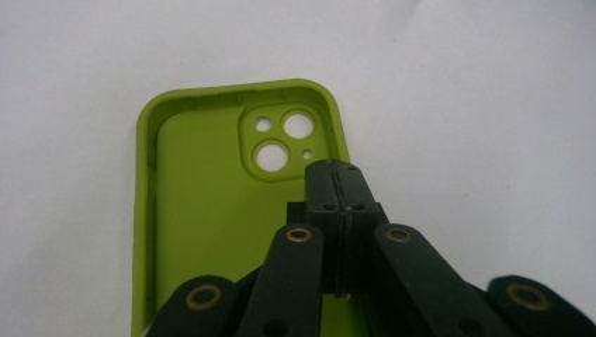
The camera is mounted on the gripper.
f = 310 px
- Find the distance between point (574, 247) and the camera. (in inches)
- 4.7 inches.
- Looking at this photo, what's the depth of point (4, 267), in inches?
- 4.0 inches.
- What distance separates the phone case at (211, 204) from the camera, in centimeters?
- 11.4 centimeters.
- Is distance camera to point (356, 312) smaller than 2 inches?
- No.
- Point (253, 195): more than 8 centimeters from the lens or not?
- Yes.
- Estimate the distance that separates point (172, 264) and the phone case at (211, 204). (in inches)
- 1.0 inches.
